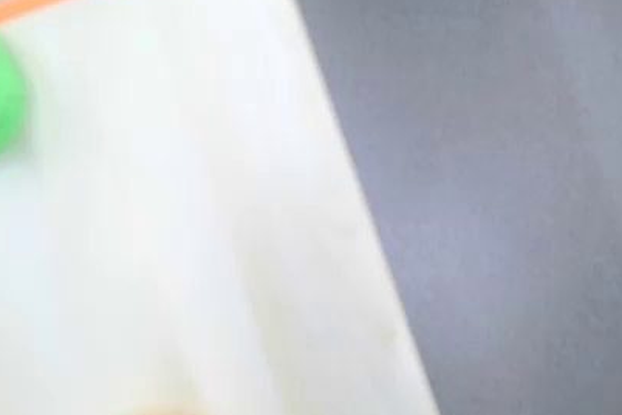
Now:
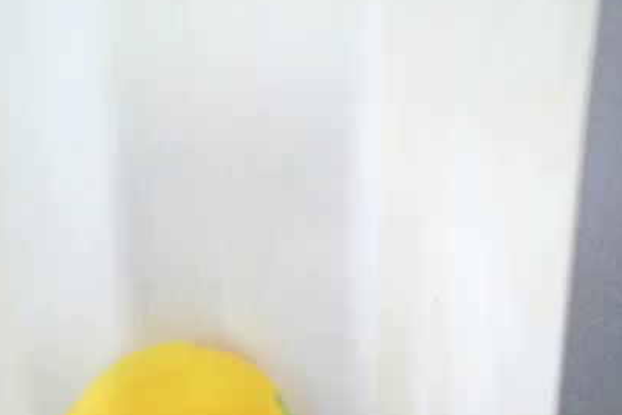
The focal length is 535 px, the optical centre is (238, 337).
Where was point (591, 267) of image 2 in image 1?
[569, 240]
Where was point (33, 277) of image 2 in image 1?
out of view
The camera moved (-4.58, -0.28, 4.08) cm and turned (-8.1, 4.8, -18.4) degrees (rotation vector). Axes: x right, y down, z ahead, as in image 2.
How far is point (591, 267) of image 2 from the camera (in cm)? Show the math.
In image 1: (569, 240)
Lens distortion: small
Corrected for the turn = (569, 240) rotated by (8.1, -4.8, 18.4) degrees = (541, 269)
Parallax in x = 541 - 591 = -50 px
Pixels from centre = 541 - 238 = 303 px
Depth = (focal length * move right - pixels from centre * move ahead) / parallax = (535 * (-4.58) - 303 * 4.08) / (-50) = (-2450.3 - 1236.24) / (-50) = -3686.54 / (-50) = 73.7 cm
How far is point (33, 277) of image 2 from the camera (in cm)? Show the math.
In image 1: out of view, so can't triangulate
Estimated depth ~ 15.2 cm
